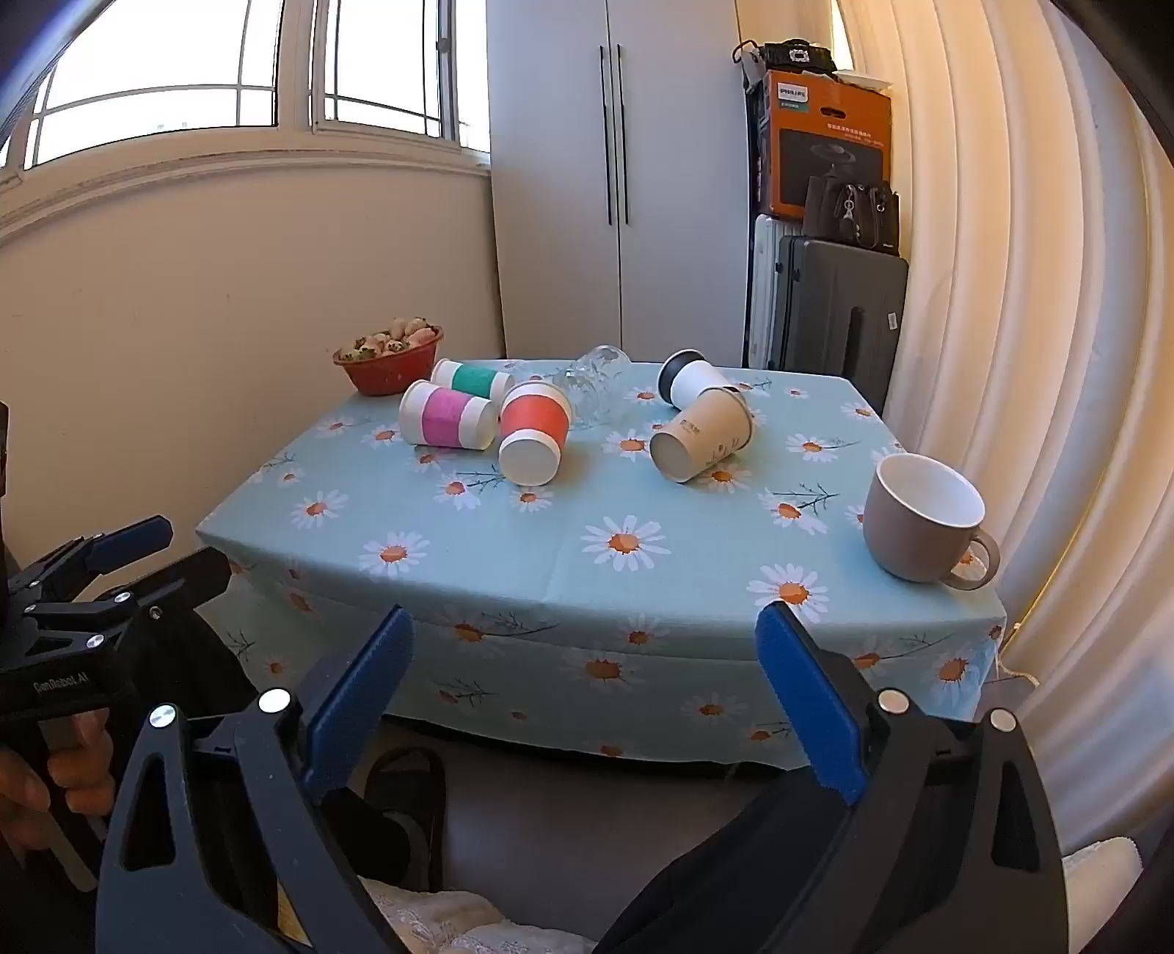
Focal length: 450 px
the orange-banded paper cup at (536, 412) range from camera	0.41 meters
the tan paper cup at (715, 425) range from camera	0.39 meters
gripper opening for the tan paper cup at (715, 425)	0.05 meters
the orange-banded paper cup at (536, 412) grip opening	0.06 meters
